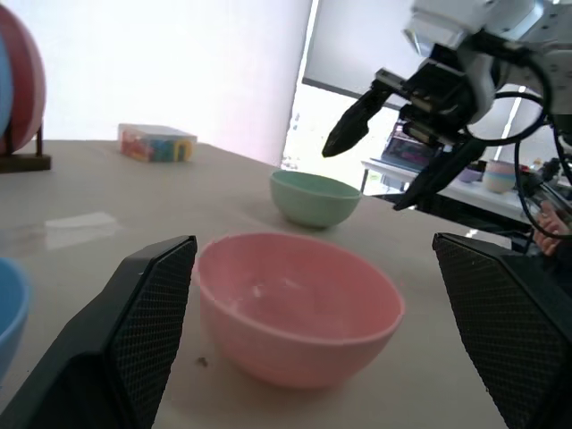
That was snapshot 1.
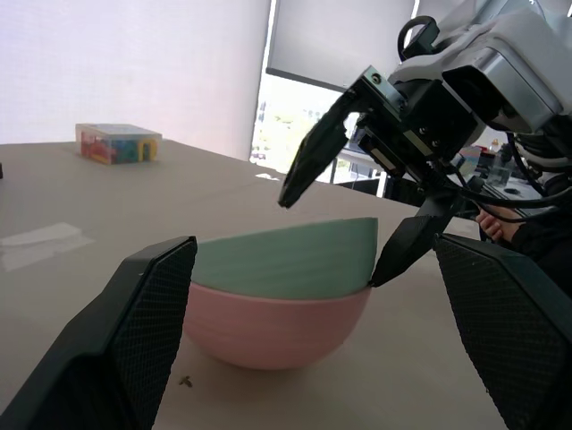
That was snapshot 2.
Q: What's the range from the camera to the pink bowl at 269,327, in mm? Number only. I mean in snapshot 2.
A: 173
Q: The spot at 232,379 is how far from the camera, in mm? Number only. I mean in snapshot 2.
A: 205
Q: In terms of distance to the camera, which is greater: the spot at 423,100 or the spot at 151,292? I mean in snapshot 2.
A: spot at 423,100
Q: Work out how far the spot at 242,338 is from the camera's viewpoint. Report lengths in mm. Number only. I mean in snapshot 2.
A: 175
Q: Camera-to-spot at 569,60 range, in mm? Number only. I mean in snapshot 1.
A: 266
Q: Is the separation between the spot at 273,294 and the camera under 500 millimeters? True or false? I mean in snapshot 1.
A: true
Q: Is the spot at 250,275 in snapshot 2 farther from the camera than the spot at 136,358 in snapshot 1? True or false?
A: true
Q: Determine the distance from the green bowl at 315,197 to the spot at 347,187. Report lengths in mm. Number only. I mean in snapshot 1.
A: 114
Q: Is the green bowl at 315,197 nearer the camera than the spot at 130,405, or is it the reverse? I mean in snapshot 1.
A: spot at 130,405
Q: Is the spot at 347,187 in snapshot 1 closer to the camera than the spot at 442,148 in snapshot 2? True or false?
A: false
